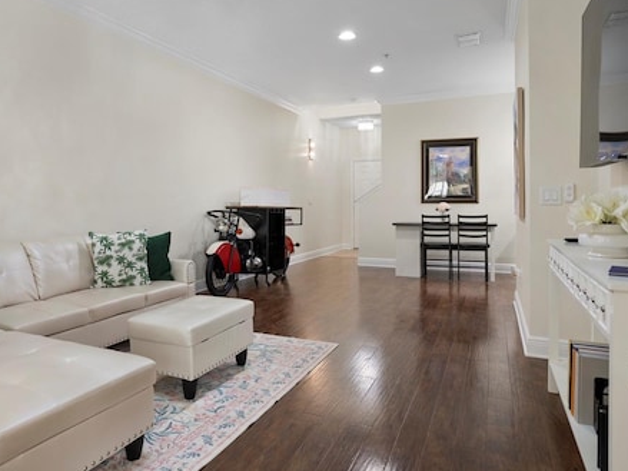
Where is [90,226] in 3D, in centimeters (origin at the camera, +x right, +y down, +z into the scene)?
(-213, -8, 393)

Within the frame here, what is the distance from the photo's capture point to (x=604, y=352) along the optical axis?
6.96 ft

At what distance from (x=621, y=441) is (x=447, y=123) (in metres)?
6.67

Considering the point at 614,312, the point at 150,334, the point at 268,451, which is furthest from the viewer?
the point at 150,334

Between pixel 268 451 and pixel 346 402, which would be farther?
pixel 346 402

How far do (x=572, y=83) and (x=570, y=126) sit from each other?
0.30 metres

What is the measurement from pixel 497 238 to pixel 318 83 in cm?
383

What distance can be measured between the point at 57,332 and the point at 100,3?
2881 mm

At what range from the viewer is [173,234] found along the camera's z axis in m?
5.01

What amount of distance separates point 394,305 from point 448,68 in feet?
11.2

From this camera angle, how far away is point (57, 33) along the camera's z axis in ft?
11.6

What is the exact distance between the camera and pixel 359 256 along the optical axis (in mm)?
8109

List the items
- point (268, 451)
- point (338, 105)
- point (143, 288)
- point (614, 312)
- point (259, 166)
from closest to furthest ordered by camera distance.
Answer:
point (614, 312) → point (268, 451) → point (143, 288) → point (259, 166) → point (338, 105)

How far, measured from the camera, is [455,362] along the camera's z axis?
127 inches

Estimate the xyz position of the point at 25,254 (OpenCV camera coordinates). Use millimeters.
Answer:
(-2217, 144, 3123)

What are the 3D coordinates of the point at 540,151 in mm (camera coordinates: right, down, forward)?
(1618, -619, 3304)

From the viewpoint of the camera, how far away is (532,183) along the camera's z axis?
3.33m

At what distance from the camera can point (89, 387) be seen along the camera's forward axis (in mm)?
1643

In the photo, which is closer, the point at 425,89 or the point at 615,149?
the point at 615,149

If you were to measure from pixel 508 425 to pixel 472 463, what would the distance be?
1.48 ft

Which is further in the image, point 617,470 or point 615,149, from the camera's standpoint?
point 615,149

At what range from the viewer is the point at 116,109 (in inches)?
164

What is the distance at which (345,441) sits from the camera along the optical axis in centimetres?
216
